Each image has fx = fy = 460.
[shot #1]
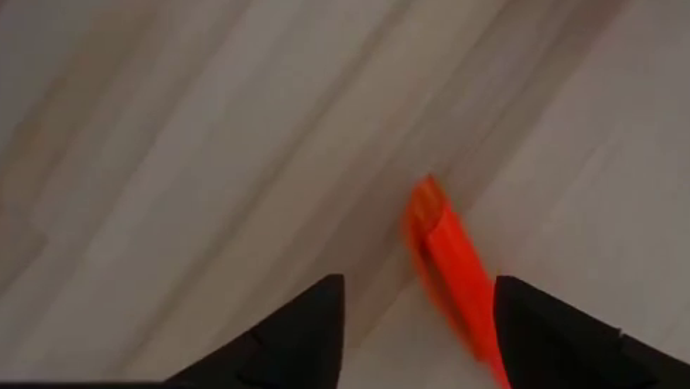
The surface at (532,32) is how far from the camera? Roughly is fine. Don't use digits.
one hundred twenty-nine millimetres

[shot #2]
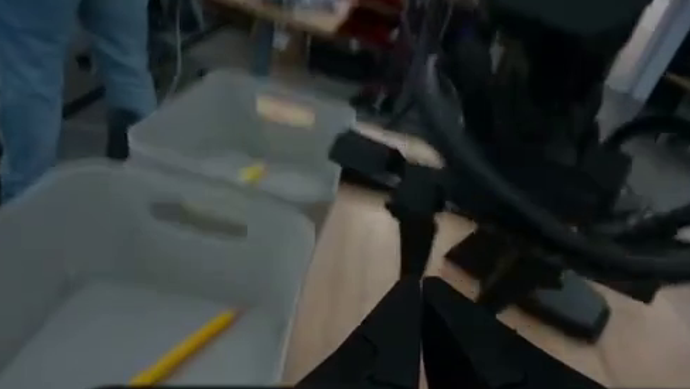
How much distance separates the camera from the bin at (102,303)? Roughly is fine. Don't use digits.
two hundred seventy-three millimetres

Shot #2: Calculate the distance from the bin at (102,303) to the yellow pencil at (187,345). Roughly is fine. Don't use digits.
fifty-nine millimetres

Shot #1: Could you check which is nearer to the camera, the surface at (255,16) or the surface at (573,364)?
the surface at (573,364)

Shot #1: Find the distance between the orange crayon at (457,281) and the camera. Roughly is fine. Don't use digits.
one hundred twenty-two millimetres

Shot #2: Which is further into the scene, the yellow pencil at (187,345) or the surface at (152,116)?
the surface at (152,116)

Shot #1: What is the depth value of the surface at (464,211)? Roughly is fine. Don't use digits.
one hundred twenty-eight millimetres

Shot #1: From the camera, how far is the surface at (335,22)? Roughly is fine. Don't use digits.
one hundred thirty-three millimetres

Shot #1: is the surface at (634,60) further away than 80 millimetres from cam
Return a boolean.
true

